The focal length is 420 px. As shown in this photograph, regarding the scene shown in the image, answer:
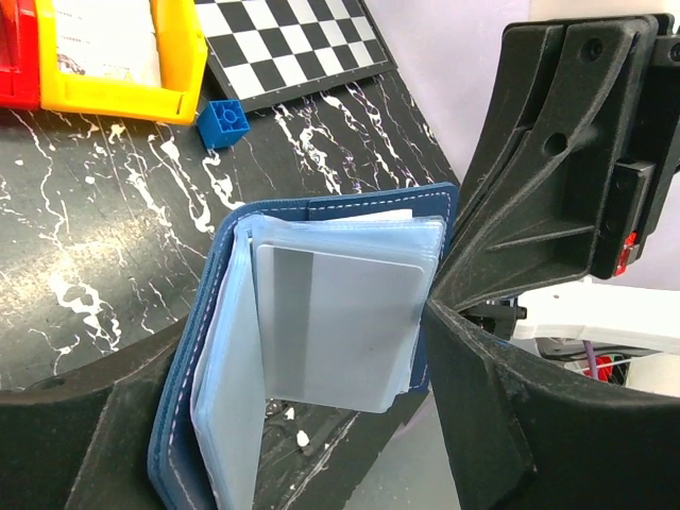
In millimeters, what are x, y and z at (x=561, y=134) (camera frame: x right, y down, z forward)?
(84, -46, 151)

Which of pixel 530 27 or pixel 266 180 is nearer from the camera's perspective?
pixel 530 27

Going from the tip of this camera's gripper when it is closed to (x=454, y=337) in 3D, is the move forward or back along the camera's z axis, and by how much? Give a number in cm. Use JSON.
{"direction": "back", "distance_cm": 3.7}

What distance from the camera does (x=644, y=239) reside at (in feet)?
0.573

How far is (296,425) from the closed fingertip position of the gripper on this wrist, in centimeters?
31.0

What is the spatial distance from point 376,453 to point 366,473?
25mm

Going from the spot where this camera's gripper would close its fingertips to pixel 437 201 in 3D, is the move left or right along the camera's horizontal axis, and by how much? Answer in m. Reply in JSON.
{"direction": "right", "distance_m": 0.039}

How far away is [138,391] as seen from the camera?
7.9cm

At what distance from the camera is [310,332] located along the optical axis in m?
0.142

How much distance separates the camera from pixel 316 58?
0.525 m

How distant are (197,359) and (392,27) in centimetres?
69.4

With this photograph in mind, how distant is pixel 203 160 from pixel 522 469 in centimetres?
40.5

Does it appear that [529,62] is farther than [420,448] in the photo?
No

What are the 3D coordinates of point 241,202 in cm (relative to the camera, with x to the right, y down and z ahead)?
(-9.4, -5.8, 43.5)

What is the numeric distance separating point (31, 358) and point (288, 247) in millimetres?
277

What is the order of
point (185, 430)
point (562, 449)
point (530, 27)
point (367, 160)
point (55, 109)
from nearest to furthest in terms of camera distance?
point (562, 449)
point (185, 430)
point (530, 27)
point (55, 109)
point (367, 160)

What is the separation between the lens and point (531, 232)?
0.173 m

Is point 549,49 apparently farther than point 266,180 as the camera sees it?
No

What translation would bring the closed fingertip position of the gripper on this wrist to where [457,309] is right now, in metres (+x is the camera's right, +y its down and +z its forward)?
(0.054, 0.003, 0.022)

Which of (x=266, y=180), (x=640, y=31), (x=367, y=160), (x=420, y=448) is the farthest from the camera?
(x=367, y=160)

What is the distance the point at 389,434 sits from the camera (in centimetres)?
48.6

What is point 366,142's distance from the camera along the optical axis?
578 mm

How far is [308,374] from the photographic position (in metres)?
0.154

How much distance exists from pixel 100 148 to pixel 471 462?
37.9 cm

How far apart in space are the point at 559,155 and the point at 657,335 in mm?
345

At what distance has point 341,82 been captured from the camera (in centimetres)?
54.5

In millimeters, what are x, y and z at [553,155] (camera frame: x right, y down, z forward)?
(82, -38, 154)
